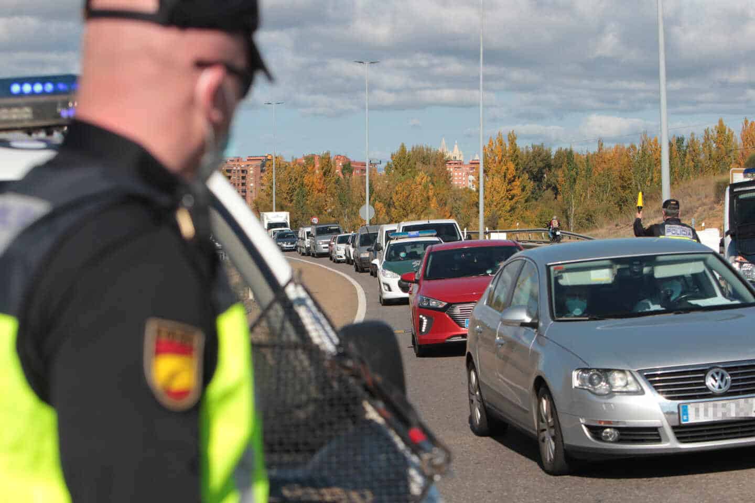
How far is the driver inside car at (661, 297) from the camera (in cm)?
834.4
